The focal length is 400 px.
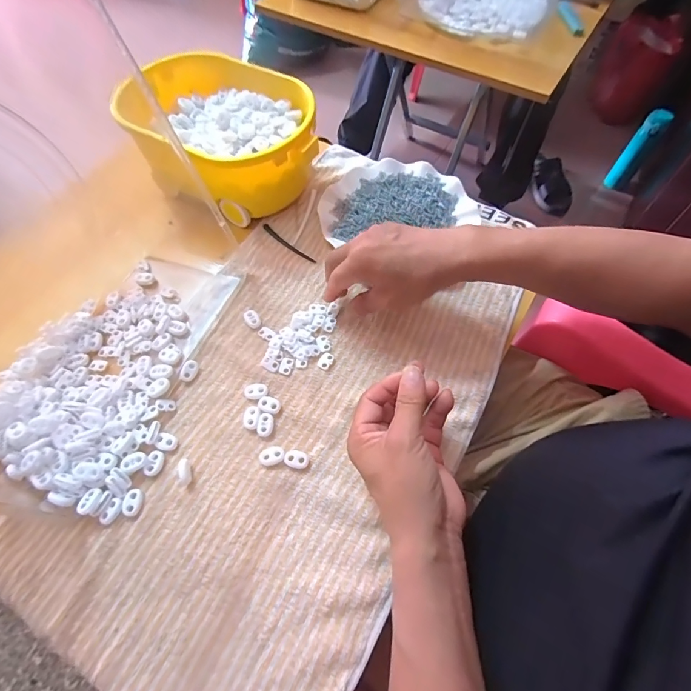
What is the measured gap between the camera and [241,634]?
0.996 feet

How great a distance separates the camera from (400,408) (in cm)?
30.0

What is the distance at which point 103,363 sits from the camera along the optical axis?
41.0 centimetres

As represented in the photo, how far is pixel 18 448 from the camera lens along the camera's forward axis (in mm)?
347

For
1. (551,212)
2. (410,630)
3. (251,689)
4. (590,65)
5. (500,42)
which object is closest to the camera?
(410,630)

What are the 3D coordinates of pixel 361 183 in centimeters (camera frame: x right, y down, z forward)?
(2.1, -20.7, 50.8)

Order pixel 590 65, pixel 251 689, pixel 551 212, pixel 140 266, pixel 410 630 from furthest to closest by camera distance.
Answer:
pixel 590 65 > pixel 551 212 > pixel 140 266 > pixel 251 689 > pixel 410 630

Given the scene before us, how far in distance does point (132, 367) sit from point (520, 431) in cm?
41.0

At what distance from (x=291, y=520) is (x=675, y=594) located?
10.13 inches

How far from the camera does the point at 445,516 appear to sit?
275 mm

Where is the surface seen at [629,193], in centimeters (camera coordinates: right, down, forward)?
(87.8, -46.9, 122.3)

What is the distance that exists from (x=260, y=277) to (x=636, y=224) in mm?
1031

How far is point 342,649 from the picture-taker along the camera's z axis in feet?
0.973

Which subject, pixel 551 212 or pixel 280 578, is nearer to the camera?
pixel 280 578

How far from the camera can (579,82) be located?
1.468 metres

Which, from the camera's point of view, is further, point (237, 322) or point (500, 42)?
point (500, 42)

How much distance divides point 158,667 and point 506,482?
0.302 meters

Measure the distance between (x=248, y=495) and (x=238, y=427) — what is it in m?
0.064

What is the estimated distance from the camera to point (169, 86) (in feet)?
1.674

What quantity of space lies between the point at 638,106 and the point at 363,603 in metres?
1.952

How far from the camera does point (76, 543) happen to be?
336 mm

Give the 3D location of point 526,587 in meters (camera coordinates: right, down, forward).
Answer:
(0.117, 0.156, 0.255)

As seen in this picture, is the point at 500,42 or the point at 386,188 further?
the point at 500,42
